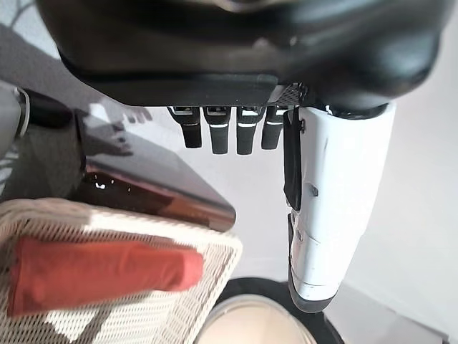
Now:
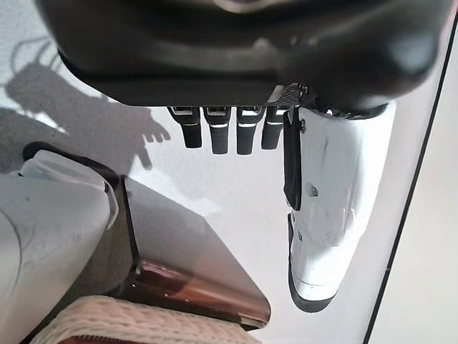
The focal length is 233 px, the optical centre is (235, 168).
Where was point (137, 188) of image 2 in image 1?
[95, 122]
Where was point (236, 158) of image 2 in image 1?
hidden
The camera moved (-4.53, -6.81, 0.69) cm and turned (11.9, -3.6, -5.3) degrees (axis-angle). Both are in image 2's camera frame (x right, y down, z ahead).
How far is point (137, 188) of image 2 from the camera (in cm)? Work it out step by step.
Same point in image 1: (95, 122)
Lens distortion: small
Corrected for the turn = (95, 122) rotated by (-11.9, 3.6, 5.3) degrees = (120, 160)
Disparity in y = 160 - 188 = -28 px
Pixels from centre = 160 - 168 = -8 px
Depth = (focal length * move down - pixels from centre * move ahead) / disparity = (233 * (-6.81) - (-8) * 0.69) / (-28) = (-1586.73 - (-5.52)) / (-28) = -1581.21 / (-28) = 56.5 cm
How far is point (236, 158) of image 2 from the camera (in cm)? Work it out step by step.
Same point in image 1: hidden, so can't triangulate
Estimated depth ~ 76.5 cm
